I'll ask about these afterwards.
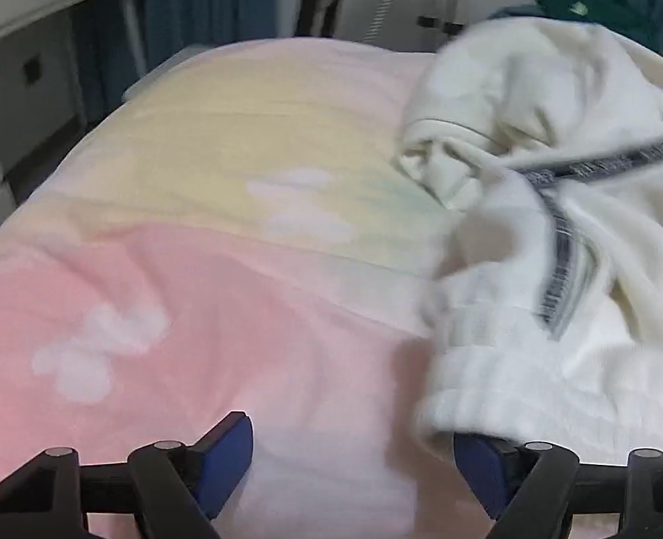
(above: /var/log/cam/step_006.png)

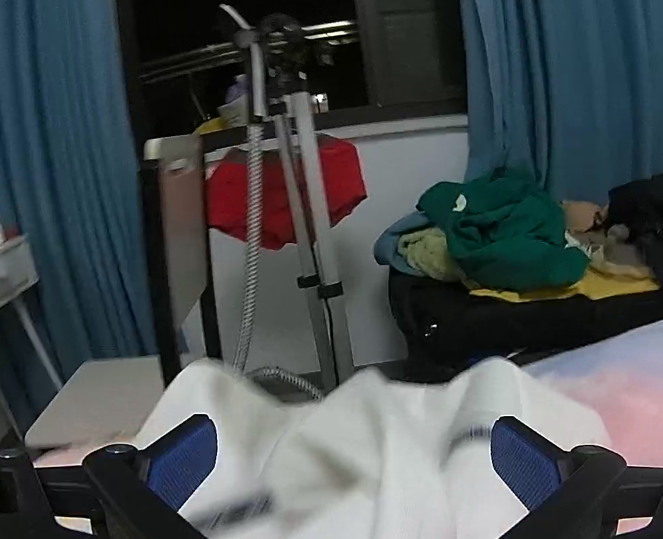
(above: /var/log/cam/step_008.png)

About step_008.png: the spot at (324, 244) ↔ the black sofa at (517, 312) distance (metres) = 0.47
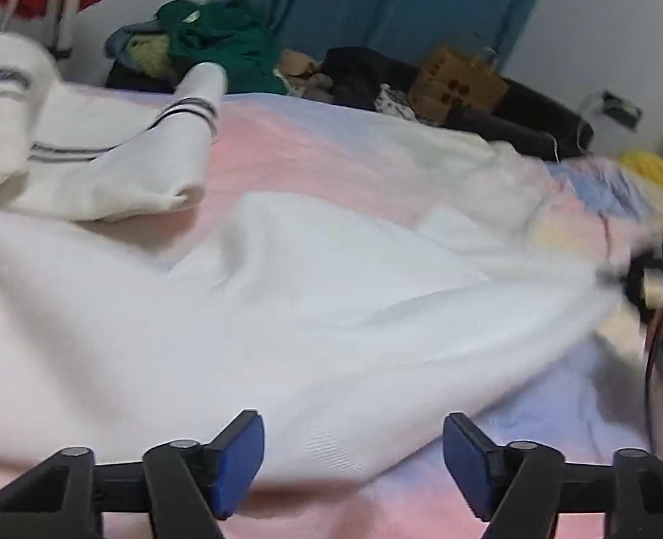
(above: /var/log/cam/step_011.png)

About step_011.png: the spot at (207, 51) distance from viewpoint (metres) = 1.26
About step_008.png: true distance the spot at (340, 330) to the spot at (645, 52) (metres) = 1.41
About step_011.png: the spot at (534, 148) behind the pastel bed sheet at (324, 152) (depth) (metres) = 0.86
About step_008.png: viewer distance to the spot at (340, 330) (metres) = 1.10
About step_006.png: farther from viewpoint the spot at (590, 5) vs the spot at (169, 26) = spot at (169, 26)
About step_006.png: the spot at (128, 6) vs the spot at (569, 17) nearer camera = spot at (569, 17)
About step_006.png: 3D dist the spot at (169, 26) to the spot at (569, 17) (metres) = 1.40
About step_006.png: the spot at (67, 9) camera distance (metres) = 1.62
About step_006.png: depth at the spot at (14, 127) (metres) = 1.56
